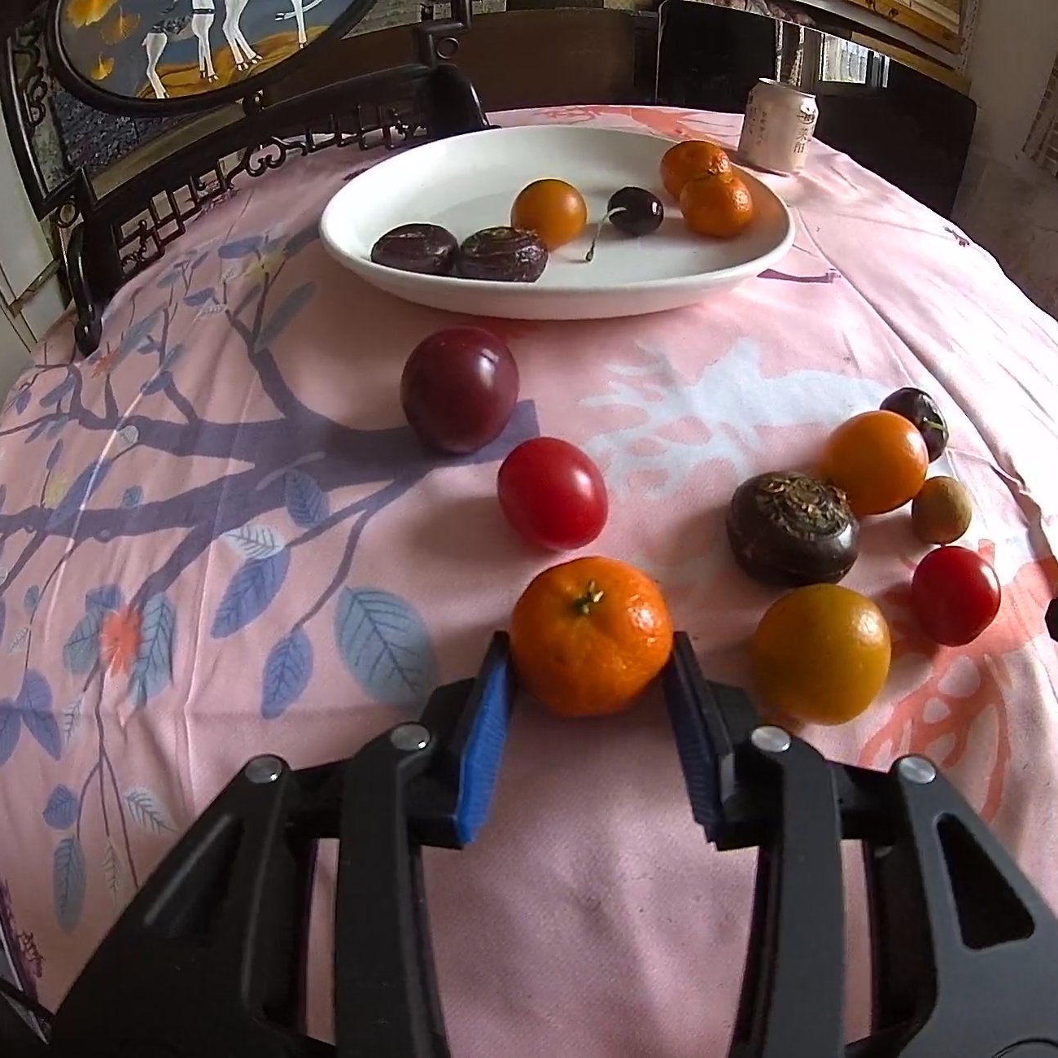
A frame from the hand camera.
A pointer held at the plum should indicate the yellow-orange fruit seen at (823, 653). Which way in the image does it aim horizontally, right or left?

Right.

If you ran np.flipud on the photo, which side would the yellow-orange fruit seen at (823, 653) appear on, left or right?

Right.

